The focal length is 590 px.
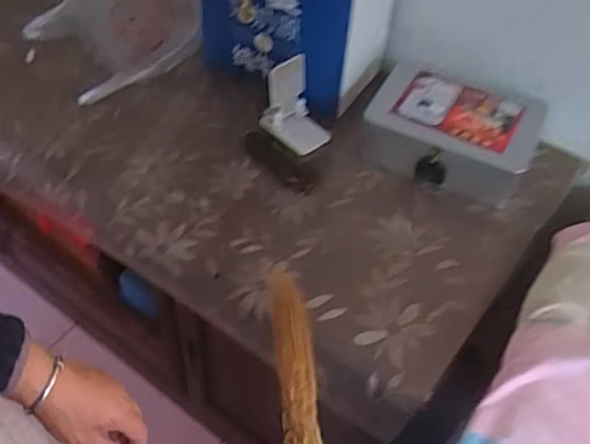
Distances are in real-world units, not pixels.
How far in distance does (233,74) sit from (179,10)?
0.616 feet

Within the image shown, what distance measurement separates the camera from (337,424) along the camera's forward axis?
3.300ft

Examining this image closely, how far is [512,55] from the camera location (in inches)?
39.11

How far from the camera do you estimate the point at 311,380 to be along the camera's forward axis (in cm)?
61.2

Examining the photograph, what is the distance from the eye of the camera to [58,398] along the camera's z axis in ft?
1.506

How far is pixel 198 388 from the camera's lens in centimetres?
125.7

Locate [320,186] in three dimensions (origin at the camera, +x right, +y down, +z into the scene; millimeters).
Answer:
(38, -55, 925)

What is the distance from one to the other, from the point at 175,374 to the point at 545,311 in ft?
2.689

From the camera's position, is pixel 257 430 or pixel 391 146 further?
pixel 257 430

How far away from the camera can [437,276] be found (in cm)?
81.3

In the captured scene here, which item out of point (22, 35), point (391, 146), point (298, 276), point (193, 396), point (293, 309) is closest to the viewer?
point (293, 309)

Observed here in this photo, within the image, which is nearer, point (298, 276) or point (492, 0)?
point (298, 276)

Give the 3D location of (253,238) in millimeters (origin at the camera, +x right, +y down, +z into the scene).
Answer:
(-60, 25, 850)

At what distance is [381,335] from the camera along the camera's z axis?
75.5 cm

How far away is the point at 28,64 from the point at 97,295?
1.606ft

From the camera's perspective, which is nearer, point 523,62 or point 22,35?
point 523,62

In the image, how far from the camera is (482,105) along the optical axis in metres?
0.929

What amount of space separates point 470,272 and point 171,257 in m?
0.412

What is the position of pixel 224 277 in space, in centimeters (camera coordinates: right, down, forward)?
(-9.6, 7.6, 79.7)

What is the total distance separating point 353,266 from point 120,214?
1.148 ft

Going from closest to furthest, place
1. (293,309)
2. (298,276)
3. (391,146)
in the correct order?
(293,309), (298,276), (391,146)

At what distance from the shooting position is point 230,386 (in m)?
1.188

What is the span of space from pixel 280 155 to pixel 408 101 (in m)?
0.214
